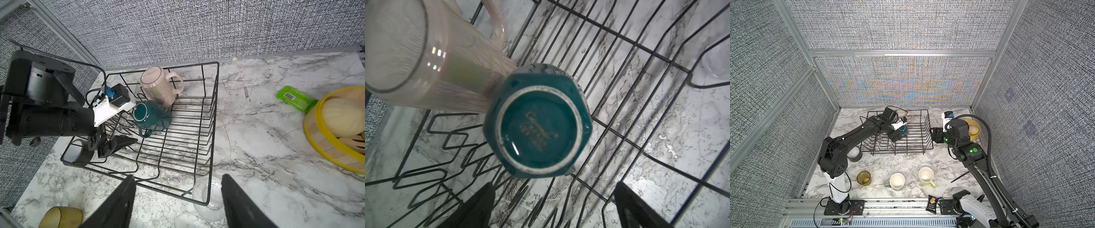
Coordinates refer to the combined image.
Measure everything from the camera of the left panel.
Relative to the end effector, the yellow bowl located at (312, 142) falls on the right.
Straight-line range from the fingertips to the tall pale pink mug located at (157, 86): 0.327 meters.
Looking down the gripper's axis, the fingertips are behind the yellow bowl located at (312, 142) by 0.178 meters.
